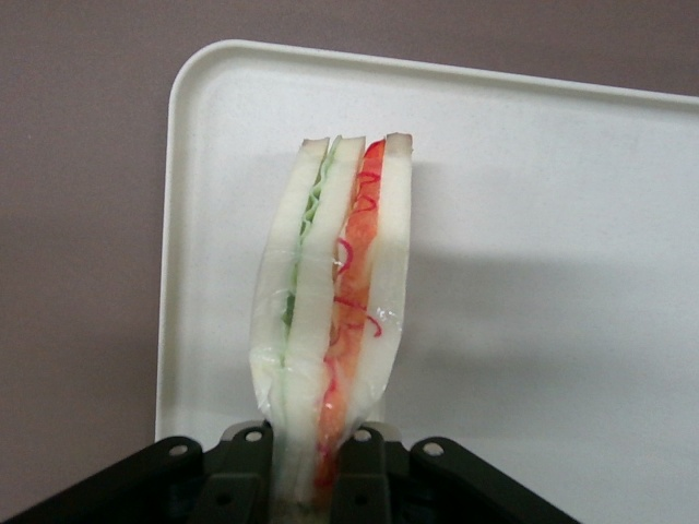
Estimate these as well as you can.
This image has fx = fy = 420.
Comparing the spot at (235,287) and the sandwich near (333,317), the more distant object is the spot at (235,287).
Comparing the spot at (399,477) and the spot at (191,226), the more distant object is the spot at (191,226).
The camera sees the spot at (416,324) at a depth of 23.2 cm.
